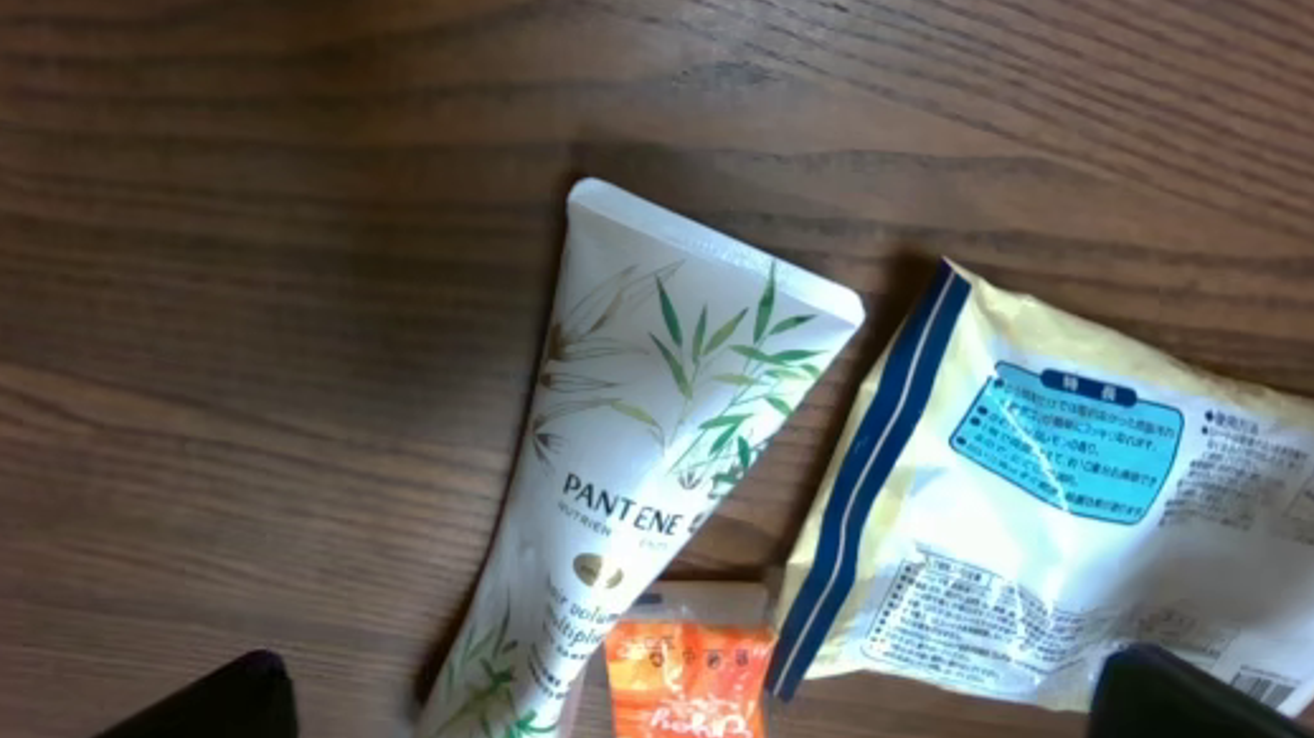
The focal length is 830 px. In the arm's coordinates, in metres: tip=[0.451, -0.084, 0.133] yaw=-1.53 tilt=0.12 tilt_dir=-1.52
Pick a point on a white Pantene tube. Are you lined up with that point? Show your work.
White Pantene tube: pixel (698, 330)
Where the gripper would land: (615, 345)
Offset right in the image: about 0.020 m
Offset up in the image: about 0.003 m
Image right, in the arm's axes = (cos(yaw), sin(yaw)) = (cos(-1.53), sin(-1.53)) = (0.041, -0.999)
Image up, in the arm's axes = (-sin(yaw), cos(yaw)) = (0.999, 0.041)
Move = offset right * image right + offset up * image up = 0.020 * (0.041, -0.999) + 0.003 * (0.999, 0.041) = (0.004, -0.020) m
New position = tip + move = (0.451, -0.084) + (0.004, -0.020) = (0.455, -0.104) m
Length of the move = sqrt(0.004^2 + (-0.020)^2) = 0.02040 m
Lined up (within 0.02 m)? 0.02040 >= 0.02, so no
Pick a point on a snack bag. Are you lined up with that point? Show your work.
Snack bag: pixel (1086, 498)
Where the gripper would land: (615, 345)
Offset right in the image: about 0.124 m
Offset up in the image: about -0.045 m
Image right, in the arm's axes = (cos(yaw), sin(yaw)) = (cos(-1.53), sin(-1.53)) = (0.041, -0.999)
Image up, in the arm's axes = (-sin(yaw), cos(yaw)) = (0.999, 0.041)
Move = offset right * image right + offset up * image up = 0.124 * (0.041, -0.999) + (-0.045) * (0.999, 0.041) = (-0.040, -0.126) m
New position = tip + move = (0.451, -0.084) + (-0.040, -0.126) = (0.411, -0.210) m
Length of the move = sqrt((-0.040)^2 + (-0.126)^2) = 0.132 m
Lined up (within 0.02 m)? 0.132 >= 0.02, so no
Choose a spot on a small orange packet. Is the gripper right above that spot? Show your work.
Small orange packet: pixel (691, 637)
Where the gripper would land: (615, 345)
Offset right in the image: about 0.020 m
Offset up in the image: about -0.094 m
Image right, in the arm's axes = (cos(yaw), sin(yaw)) = (cos(-1.53), sin(-1.53)) = (0.041, -0.999)
Image up, in the arm's axes = (-sin(yaw), cos(yaw)) = (0.999, 0.041)
Move = offset right * image right + offset up * image up = 0.020 * (0.041, -0.999) + (-0.094) * (0.999, 0.041) = (-0.093, -0.024) m
New position = tip + move = (0.451, -0.084) + (-0.093, -0.024) = (0.358, -0.108) m
Length of the move = sqrt((-0.093)^2 + (-0.024)^2) = 0.096 m
Lined up (within 0.02 m)? 0.096 >= 0.02, so no
